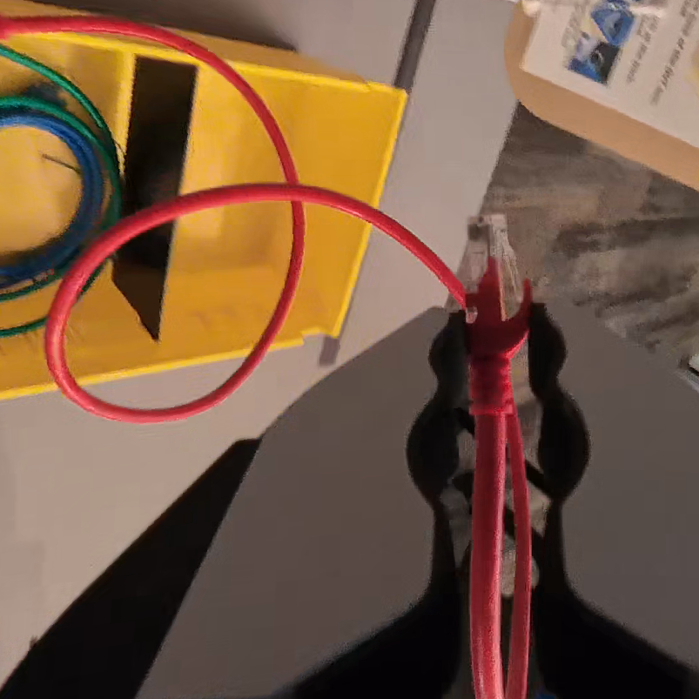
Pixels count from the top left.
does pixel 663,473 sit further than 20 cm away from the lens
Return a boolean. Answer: False
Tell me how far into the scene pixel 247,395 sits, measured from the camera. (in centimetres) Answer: 75.4
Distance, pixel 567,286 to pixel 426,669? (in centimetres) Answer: 266.6
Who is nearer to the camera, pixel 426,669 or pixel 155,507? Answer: pixel 426,669
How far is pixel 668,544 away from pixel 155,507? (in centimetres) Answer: 74.7
